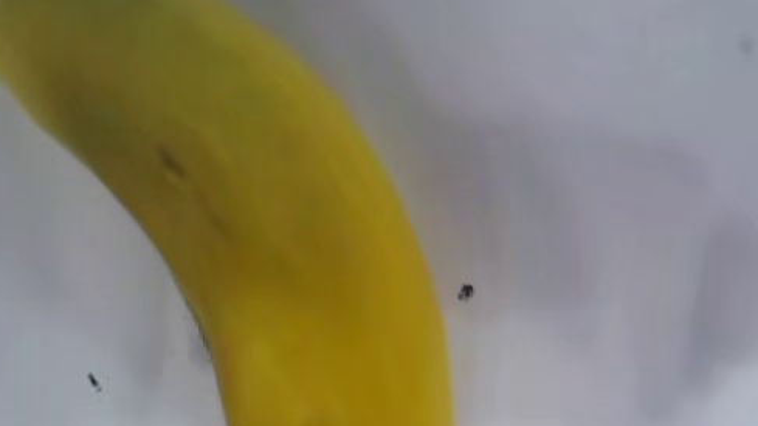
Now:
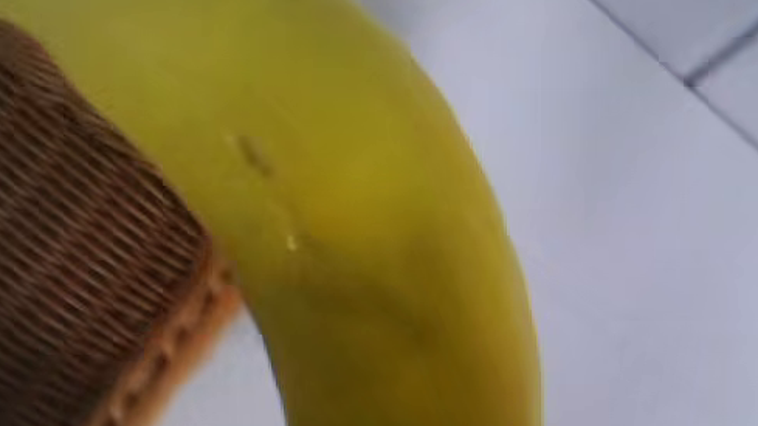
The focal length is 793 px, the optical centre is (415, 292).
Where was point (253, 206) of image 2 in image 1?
moved
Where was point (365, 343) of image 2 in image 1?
moved
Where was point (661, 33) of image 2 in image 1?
out of view
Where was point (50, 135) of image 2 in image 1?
out of view
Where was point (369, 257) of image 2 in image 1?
moved
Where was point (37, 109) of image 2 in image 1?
out of view
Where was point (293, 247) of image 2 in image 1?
moved
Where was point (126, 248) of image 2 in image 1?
out of view
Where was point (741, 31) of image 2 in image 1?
out of view
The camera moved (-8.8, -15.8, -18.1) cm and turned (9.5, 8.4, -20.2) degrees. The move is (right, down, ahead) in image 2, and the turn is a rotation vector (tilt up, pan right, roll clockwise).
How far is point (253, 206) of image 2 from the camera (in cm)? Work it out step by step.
Same point in image 1: it moved, so can't triangulate
Depth ≈ 9.3 cm
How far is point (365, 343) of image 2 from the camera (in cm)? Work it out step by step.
Same point in image 1: it moved, so can't triangulate
Depth ≈ 9.6 cm
